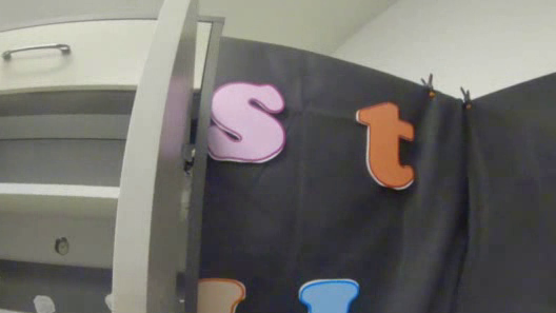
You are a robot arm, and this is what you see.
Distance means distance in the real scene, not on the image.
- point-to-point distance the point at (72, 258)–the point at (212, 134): 0.414 metres
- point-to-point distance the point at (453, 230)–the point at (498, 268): 0.174 metres
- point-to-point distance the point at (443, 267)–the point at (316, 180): 0.441 metres
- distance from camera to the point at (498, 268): 0.707 metres
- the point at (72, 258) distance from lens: 0.551 metres
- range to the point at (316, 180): 0.758 metres
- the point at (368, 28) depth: 1.837 metres
